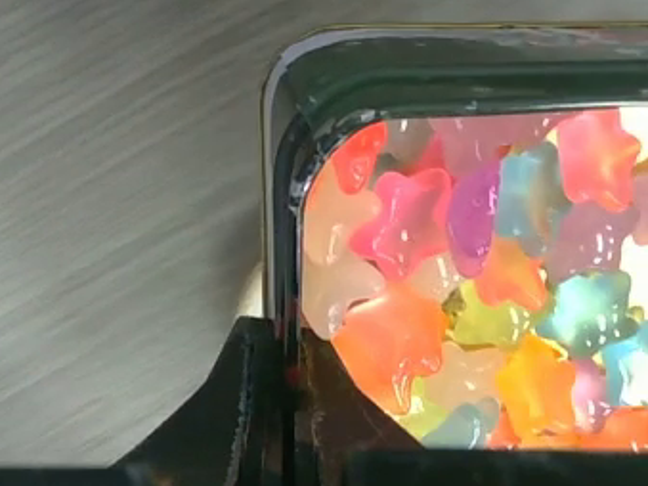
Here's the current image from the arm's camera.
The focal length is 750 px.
So how far away from us is pixel (35,12) in this picture?
Answer: Close to 19 centimeters.
Estimate the camera's range to pixel (157,217).
Answer: Pixel (157,217) sits about 24 centimeters away.
Nearer to camera: pixel (576,188), or pixel (276,50)?
Answer: That's pixel (576,188).
Which one is closer to the lens, pixel (108,448) or pixel (153,148), in this image?
Answer: Pixel (153,148) is the nearer one.
Estimate the distance from the camera to pixel (291,169).
Answer: It's about 12 centimeters away.
